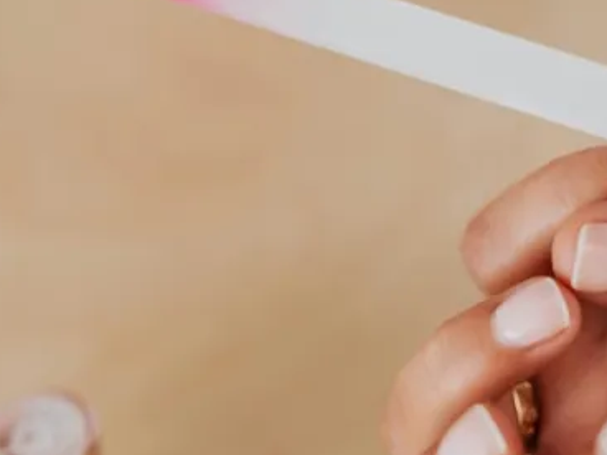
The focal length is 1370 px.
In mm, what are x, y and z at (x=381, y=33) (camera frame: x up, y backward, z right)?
(51, -364, 21)

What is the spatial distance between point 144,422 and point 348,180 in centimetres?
14

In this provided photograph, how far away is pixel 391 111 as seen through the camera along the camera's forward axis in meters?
0.59

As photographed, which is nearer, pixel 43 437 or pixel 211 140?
pixel 43 437

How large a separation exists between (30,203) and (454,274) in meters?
0.18

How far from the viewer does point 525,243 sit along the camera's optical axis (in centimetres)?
36

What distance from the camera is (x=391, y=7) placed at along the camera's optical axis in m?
0.37

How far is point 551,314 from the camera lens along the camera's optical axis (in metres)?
0.33

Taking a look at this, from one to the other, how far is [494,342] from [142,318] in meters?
0.21

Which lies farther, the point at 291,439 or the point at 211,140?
the point at 211,140

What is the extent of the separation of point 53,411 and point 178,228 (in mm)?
178

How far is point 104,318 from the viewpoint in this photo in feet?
1.70

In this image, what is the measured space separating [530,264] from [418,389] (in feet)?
0.15

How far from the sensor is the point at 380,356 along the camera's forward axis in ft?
1.63

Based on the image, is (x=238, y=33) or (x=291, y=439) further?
(x=238, y=33)

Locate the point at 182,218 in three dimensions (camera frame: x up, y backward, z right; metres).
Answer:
(0.00, -0.55, -0.05)

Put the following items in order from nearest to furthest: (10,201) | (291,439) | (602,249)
(602,249)
(291,439)
(10,201)

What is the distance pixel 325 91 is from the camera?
1.98 feet

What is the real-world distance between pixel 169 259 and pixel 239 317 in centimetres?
4

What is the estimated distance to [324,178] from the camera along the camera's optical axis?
0.56 metres

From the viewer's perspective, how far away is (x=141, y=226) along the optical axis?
1.81 ft

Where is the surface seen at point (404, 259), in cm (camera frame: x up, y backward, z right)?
(-1, -53, 4)

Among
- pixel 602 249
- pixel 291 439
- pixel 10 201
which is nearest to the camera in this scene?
pixel 602 249
